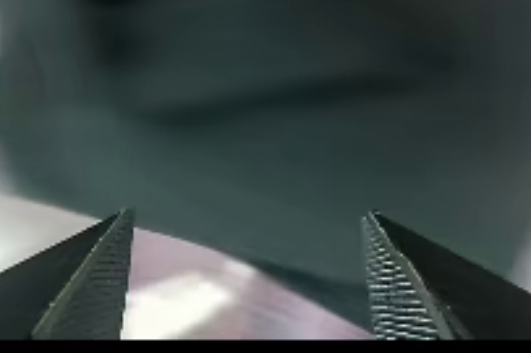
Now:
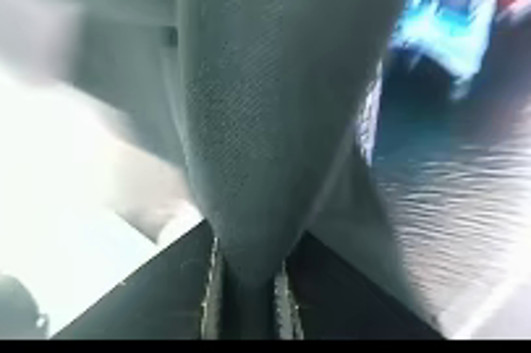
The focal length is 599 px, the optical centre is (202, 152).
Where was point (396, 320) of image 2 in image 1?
on the gripper
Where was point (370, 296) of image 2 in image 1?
on the gripper
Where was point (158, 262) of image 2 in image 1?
on the gripper
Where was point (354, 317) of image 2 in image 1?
on the gripper
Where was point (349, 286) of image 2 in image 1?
on the gripper
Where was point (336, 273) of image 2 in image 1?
on the gripper
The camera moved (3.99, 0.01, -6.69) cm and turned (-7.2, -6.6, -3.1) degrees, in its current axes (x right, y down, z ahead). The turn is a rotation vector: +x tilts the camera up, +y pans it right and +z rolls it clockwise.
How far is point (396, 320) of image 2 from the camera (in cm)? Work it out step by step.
Match in image 1: it moves with the camera, so can't triangulate
Depth by eye ≈ 10.8 cm
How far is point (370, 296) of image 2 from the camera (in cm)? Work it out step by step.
Match in image 1: it moves with the camera, so can't triangulate
Depth by eye ≈ 11.9 cm
